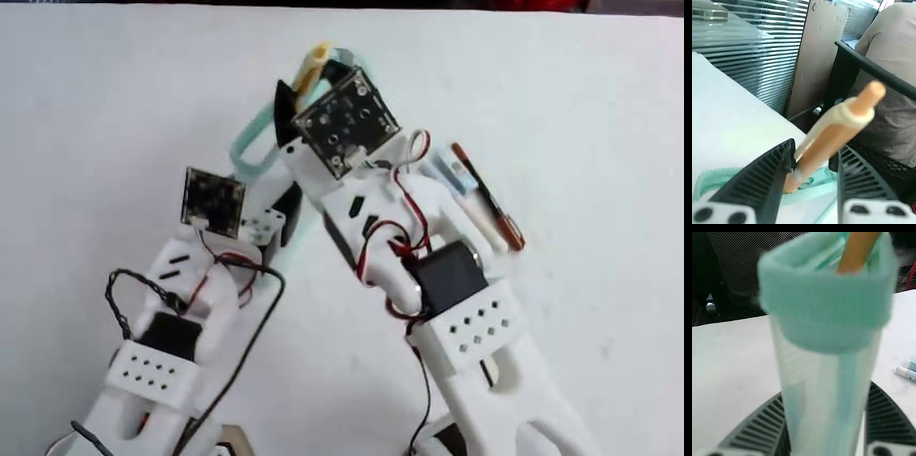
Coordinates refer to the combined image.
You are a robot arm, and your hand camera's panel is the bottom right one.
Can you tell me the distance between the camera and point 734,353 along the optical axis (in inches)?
13.73

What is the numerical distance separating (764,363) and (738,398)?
0.063 metres

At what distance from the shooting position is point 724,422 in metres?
0.260

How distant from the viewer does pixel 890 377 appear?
10.85 inches

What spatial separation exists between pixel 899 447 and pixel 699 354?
340 mm

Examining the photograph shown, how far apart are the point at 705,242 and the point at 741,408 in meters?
0.537

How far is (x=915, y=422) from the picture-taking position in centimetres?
22.8

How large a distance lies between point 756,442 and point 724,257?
0.650 m

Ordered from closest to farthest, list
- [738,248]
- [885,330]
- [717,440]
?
[717,440]
[885,330]
[738,248]

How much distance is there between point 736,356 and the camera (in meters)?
0.343

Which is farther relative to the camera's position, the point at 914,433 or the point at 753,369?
the point at 753,369

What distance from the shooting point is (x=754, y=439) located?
107 mm

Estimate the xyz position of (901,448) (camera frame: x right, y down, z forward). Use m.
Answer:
(0.044, 0.047, 0.093)

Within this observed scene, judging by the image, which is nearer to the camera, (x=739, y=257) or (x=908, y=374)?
(x=908, y=374)

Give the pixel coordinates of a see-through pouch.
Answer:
(826,316)

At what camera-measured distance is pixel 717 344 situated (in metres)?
0.373

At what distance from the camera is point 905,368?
0.904 feet

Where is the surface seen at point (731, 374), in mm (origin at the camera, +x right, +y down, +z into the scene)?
(-105, 45, 315)
